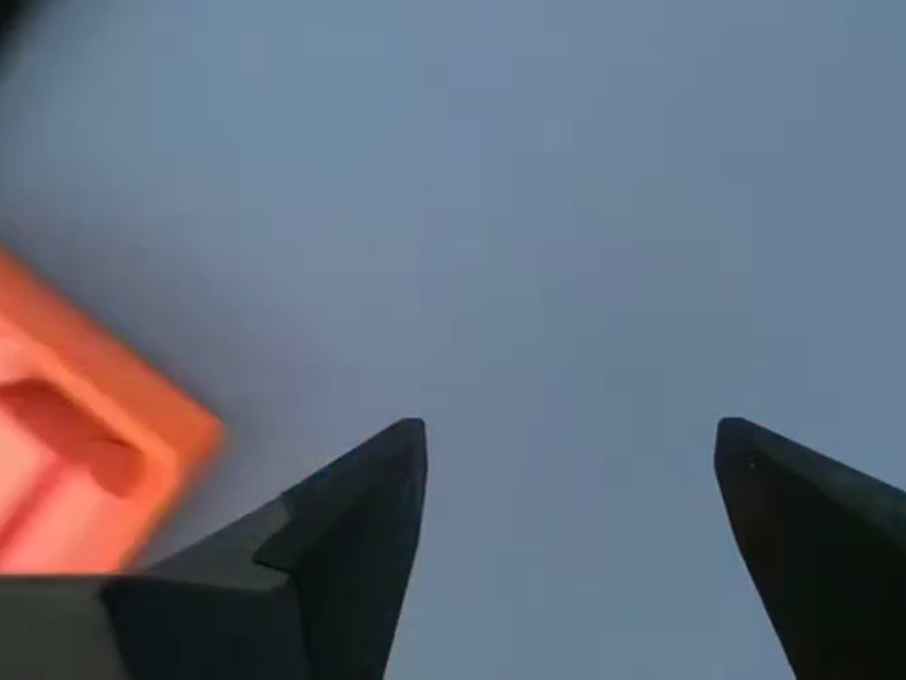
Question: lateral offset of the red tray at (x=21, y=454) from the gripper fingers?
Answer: About 15.6 cm left, I think.

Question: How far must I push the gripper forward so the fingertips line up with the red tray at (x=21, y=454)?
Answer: Roughly 6.0 cm.

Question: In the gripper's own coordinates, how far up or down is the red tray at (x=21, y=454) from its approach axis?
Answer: Should be 3.6 cm down.

